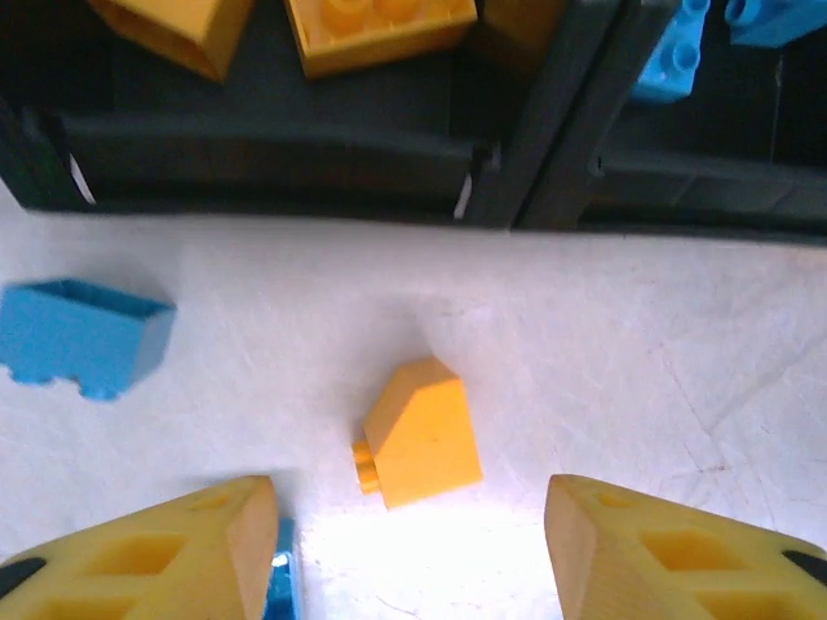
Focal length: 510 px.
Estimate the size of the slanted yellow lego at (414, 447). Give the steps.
Physical size ~ 4.2 cm
Endpoints: (397, 368), (425, 498)
Size in pixels = sqrt((425 - 397)**2 + (498 - 368)**2) = 133 px
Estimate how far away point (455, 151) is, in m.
0.120
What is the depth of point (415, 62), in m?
0.155
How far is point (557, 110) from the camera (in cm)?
10.8
